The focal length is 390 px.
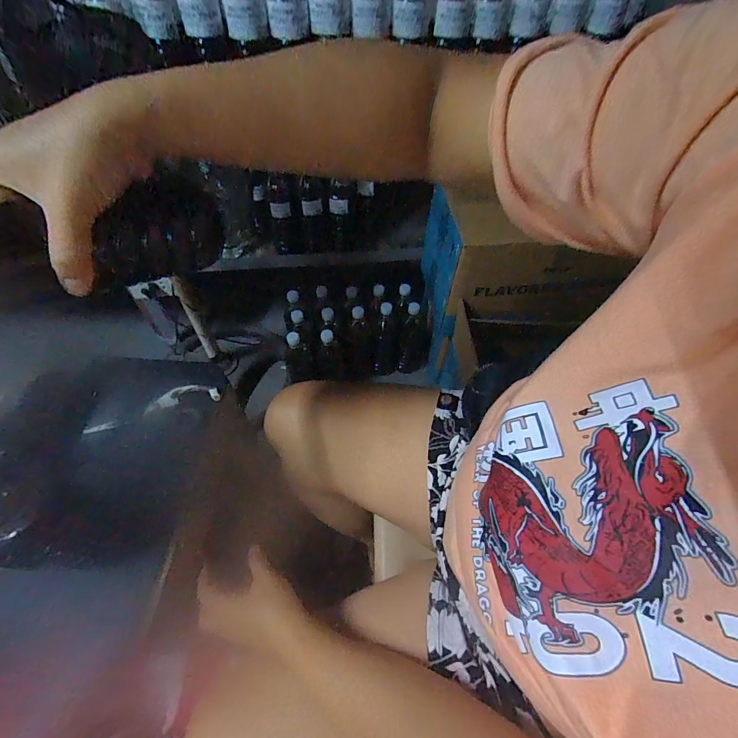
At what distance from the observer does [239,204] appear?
0.923 meters

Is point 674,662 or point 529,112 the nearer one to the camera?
point 674,662

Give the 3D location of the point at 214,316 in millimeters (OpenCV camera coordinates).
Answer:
(-486, -164, 1213)

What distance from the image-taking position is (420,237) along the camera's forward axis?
1.034m

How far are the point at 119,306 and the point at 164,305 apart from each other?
0.362ft

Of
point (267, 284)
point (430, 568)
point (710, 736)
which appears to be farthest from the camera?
point (267, 284)

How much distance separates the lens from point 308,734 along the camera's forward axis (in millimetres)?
319

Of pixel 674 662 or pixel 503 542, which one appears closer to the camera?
pixel 674 662

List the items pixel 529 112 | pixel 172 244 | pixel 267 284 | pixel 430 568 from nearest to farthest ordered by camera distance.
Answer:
pixel 529 112 → pixel 430 568 → pixel 172 244 → pixel 267 284

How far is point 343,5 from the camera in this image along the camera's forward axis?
66.2cm

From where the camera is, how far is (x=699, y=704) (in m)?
0.169

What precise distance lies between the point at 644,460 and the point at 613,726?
0.128 meters

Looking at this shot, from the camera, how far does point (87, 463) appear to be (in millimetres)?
575

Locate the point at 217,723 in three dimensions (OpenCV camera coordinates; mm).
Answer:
(-134, 313, 341)

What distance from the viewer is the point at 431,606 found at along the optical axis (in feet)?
1.250

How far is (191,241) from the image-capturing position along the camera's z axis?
3.298ft

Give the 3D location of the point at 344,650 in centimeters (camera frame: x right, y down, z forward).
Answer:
(-2.1, 24.2, 33.2)

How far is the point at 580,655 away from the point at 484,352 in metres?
0.674

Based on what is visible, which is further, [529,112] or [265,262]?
[265,262]

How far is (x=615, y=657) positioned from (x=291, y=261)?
1.031m

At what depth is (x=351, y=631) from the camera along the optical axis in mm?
374

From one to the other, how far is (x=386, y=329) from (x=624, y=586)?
929 mm

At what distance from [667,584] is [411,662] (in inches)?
9.03
